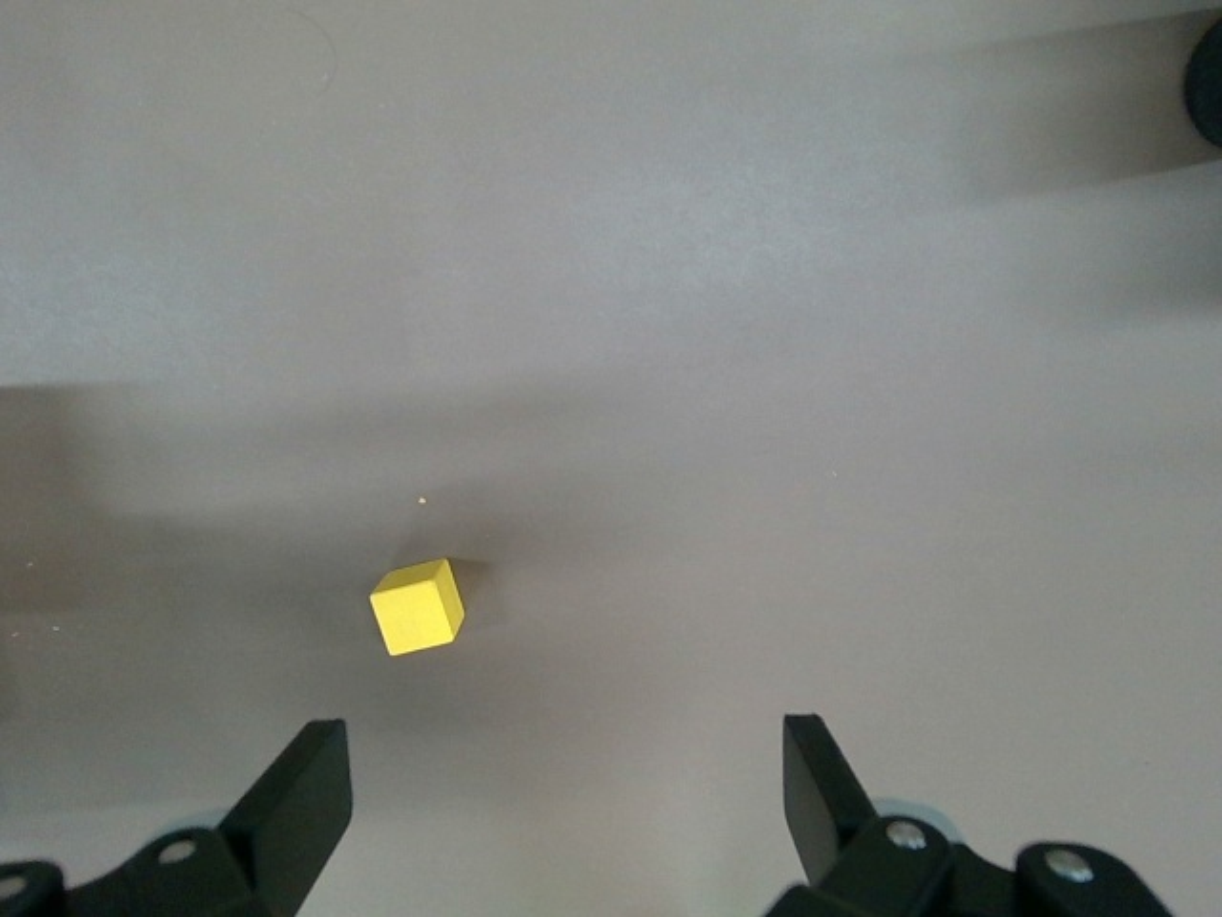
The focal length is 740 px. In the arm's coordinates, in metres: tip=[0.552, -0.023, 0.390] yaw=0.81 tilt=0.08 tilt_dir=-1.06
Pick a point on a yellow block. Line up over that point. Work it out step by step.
Yellow block: pixel (417, 606)
Going straight down, the gripper lands at: (608, 441)
Error right in the picture ≈ -0.134 m
Error up in the picture ≈ -0.107 m
Picture right, in the arm's axes = (cos(yaw), sin(yaw)) = (cos(0.81), sin(0.81)) = (0.689, 0.724)
Picture up, in the arm's axes = (-sin(yaw), cos(yaw)) = (-0.724, 0.689)
Move = error right · picture right + error up · picture up = -0.134 · (0.689, 0.724) + (-0.107) · (-0.724, 0.689) = (-0.015, -0.171) m
Goal = tip + move = (0.552, -0.023) + (-0.015, -0.171) = (0.537, -0.194) m
Length of the move = √((-0.015)² + (-0.171)²) = 0.172 m
Lined up before the move (within 0.02 m)? 0.172 ≥ 0.02, so no
